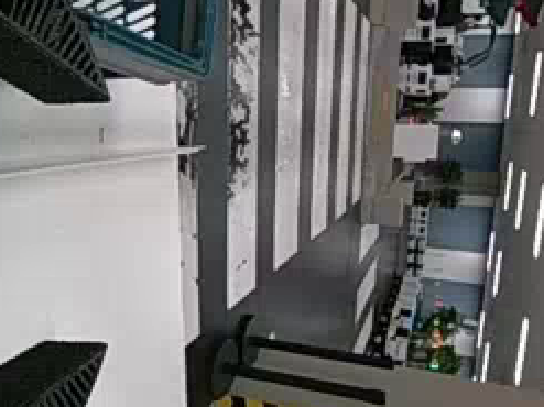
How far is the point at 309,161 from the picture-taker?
394.3cm

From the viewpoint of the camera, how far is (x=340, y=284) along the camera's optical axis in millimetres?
5656

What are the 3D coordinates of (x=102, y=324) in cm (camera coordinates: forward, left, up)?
(48.6, 17.4, -12.5)

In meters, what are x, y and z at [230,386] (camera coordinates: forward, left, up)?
(2.622, 0.232, -1.022)

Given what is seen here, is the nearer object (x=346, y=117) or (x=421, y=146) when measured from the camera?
(x=346, y=117)

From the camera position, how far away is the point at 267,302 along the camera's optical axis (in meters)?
3.248

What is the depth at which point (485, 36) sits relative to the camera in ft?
41.973

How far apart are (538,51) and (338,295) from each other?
733.7cm

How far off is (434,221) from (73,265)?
14.392 metres

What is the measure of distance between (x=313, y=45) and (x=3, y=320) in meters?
3.665

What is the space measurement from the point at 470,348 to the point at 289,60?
40.140 feet

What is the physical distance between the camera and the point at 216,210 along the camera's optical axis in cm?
241.1

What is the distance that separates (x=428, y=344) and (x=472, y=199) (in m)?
5.189

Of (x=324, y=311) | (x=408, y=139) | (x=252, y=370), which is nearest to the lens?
(x=252, y=370)

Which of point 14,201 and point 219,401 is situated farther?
point 219,401

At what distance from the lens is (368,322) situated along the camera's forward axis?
8.592 meters

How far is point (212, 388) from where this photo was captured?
2.462 m

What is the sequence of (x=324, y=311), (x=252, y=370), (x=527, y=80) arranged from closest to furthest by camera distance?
(x=252, y=370), (x=324, y=311), (x=527, y=80)

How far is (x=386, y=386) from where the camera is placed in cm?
276.4

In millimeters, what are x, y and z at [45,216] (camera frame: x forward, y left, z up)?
(408, 194, -12)

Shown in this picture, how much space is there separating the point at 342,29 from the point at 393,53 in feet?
9.820

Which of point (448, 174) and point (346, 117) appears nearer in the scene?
point (346, 117)

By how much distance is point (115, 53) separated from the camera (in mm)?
259
